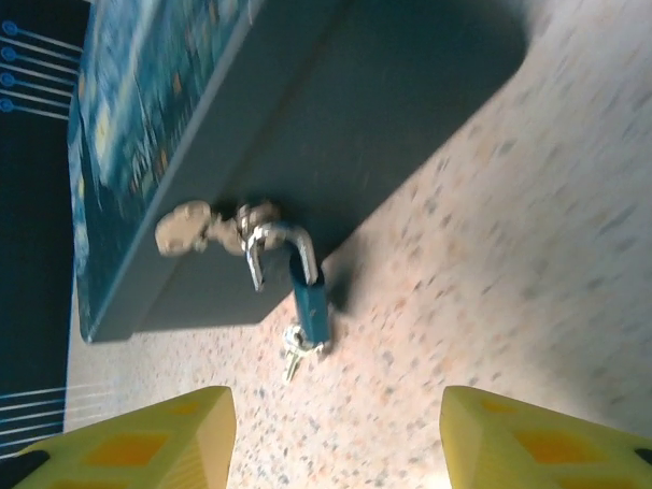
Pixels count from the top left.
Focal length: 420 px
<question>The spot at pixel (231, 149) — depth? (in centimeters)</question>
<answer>Approx. 10 centimeters.</answer>
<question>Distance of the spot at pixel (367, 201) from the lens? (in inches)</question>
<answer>Approx. 6 inches.</answer>
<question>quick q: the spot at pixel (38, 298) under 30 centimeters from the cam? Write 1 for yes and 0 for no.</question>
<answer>0</answer>
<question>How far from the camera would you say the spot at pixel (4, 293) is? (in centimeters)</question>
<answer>Approx. 62 centimeters.</answer>
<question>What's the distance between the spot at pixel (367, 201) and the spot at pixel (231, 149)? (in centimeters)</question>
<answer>Approx. 6 centimeters.</answer>
